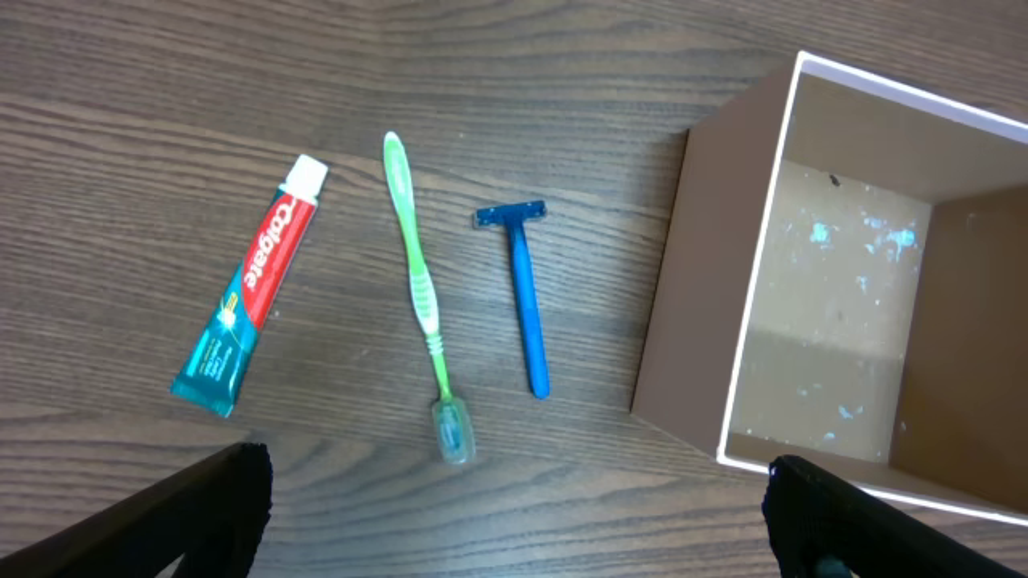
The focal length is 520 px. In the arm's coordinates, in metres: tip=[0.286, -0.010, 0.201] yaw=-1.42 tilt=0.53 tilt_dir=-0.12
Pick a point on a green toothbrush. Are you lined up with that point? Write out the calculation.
Green toothbrush: pixel (452, 418)
Spot straight below the gripper: (455, 368)
Offset right in the picture ≈ -0.003 m
Offset up in the picture ≈ -0.025 m
Picture right, in the arm's axes = (cos(yaw), sin(yaw)) = (cos(-1.42), sin(-1.42)) = (0.150, -0.989)
Picture up, in the arm's axes = (-sin(yaw), cos(yaw)) = (0.989, 0.150)
Move = offset right × picture right + offset up × picture up = -0.003 × (0.150, -0.989) + (-0.025) × (0.989, 0.150) = (-0.025, -0.001) m
Goal = tip + move = (0.286, -0.010) + (-0.025, -0.001) = (0.261, -0.011) m
Length of the move = √((-0.025)² + (-0.001)²) = 0.025 m
Lined up (within 0.02 m)? 0.025 ≥ 0.02, so no
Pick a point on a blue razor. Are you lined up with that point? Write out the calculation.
Blue razor: pixel (508, 215)
Spot straight below the gripper: (455, 368)
Offset right in the picture ≈ 0.028 m
Offset up in the picture ≈ 0.088 m
Picture right, in the arm's axes = (cos(yaw), sin(yaw)) = (cos(-1.42), sin(-1.42)) = (0.150, -0.989)
Picture up, in the arm's axes = (-sin(yaw), cos(yaw)) = (0.989, 0.150)
Move = offset right × picture right + offset up × picture up = 0.028 × (0.150, -0.989) + 0.088 × (0.989, 0.150) = (0.091, -0.014) m
Goal = tip + move = (0.286, -0.010) + (0.091, -0.014) = (0.377, -0.024) m
Length of the move = √(0.091² + (-0.014)²) = 0.092 m
Lined up (within 0.02 m)? 0.092 ≥ 0.02, so no
